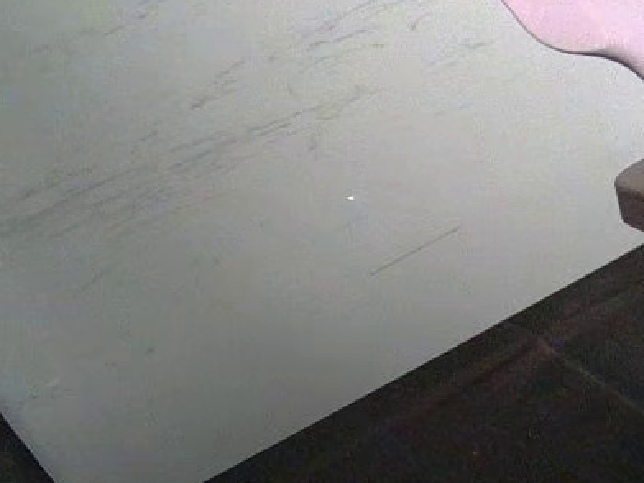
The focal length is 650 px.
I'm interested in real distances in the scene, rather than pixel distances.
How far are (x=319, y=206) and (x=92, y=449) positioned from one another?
353 mm

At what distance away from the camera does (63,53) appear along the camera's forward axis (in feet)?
1.972

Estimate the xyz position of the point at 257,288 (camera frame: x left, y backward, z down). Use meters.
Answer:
(0.068, -0.698, 0.051)

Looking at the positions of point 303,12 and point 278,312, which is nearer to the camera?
point 303,12

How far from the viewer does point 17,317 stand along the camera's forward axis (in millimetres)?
641

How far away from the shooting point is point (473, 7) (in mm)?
689

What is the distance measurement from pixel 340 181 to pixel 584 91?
12.28 inches

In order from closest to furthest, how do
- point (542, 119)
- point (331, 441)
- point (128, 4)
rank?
1. point (331, 441)
2. point (128, 4)
3. point (542, 119)

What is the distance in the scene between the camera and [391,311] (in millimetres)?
747

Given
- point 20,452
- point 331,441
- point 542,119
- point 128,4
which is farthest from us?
point 542,119

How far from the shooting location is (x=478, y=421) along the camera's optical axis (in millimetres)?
464

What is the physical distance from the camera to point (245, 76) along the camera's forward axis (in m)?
0.646

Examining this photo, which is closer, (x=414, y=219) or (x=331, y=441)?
(x=331, y=441)

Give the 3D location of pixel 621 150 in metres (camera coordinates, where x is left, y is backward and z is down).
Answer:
(-0.371, -0.781, -0.113)

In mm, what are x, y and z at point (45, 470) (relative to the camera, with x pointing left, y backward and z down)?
(290, -684, 241)

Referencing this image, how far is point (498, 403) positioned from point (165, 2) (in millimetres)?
458

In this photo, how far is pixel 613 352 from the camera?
0.474m

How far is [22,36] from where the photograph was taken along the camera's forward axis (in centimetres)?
59.0

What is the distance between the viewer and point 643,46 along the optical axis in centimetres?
19.6

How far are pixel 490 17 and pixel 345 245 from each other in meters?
0.290

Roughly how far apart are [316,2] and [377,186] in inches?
7.64

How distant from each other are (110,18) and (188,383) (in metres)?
0.367
